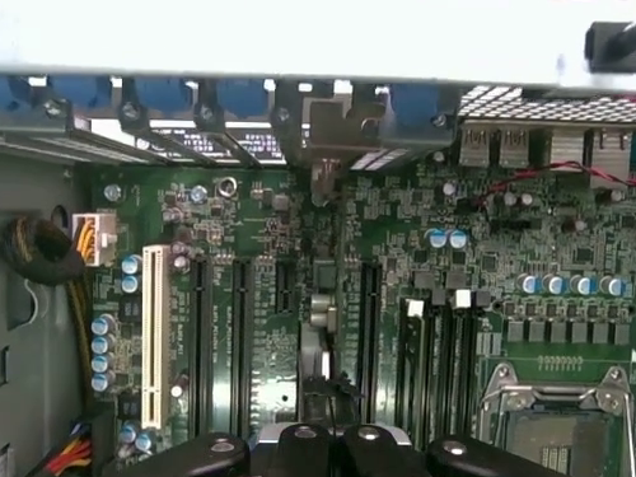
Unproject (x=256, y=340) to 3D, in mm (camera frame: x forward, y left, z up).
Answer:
(244, 30, -50)

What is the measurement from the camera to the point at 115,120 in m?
0.136

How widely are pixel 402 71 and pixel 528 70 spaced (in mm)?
23

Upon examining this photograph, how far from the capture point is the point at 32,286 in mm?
197

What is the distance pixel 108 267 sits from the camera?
23.9 centimetres

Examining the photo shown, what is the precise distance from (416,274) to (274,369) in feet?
0.273

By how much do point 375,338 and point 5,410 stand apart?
0.160m

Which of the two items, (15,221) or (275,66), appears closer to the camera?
(275,66)

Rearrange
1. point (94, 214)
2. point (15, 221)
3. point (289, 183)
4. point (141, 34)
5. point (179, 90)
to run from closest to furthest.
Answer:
point (141, 34)
point (179, 90)
point (15, 221)
point (94, 214)
point (289, 183)

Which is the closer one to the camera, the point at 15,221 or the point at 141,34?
the point at 141,34

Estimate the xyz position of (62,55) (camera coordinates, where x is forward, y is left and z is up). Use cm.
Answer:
(8.8, 4.6, 3.3)

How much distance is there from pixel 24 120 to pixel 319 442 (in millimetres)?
110

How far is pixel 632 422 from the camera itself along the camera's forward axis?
25.0 centimetres

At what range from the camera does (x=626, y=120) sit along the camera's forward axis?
0.201 m

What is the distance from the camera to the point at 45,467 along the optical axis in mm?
198

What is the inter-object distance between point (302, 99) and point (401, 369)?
0.159m

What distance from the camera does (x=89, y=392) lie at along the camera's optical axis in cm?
24.0

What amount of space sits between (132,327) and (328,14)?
196mm

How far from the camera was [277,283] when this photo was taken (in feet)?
0.789

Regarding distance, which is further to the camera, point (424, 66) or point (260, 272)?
point (260, 272)

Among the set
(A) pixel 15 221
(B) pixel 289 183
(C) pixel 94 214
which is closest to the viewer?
(A) pixel 15 221

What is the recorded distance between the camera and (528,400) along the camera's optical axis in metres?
0.247

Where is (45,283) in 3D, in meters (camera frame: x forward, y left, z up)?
(0.185, 0.103, -0.017)
